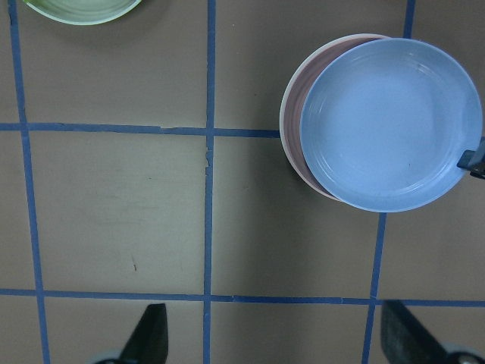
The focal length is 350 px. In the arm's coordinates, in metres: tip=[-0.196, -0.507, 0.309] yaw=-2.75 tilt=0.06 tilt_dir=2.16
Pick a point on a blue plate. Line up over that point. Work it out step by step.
Blue plate: at (391, 114)
Where the gripper would land: (252, 185)
Error right in the picture ≈ 0.168 m
Error up in the picture ≈ 0.090 m
Picture right, in the arm's axes = (cos(yaw), sin(yaw)) = (cos(-2.75), sin(-2.75)) = (-0.924, -0.382)
Picture up, in the arm's axes = (-sin(yaw), cos(yaw)) = (0.382, -0.924)
Move = error right × picture right + error up × picture up = 0.168 × (-0.924, -0.382) + 0.090 × (0.382, -0.924) = (-0.121, -0.147) m
Goal = tip + move = (-0.196, -0.507) + (-0.121, -0.147) = (-0.317, -0.654) m
Distance to move = √((-0.121)² + (-0.147)²) = 0.190 m
Already lined up (within 0.02 m)? 0.190 ≥ 0.02, so no
